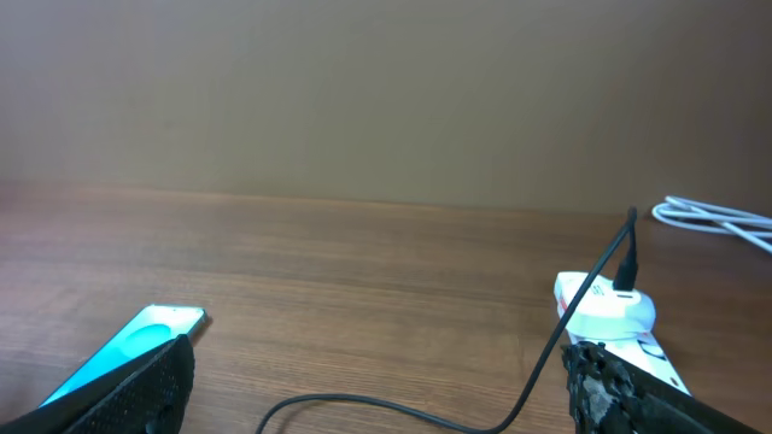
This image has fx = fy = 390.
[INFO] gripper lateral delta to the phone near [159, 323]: left: 0.213 meters
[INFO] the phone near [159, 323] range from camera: 0.369 meters
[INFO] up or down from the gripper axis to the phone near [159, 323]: down
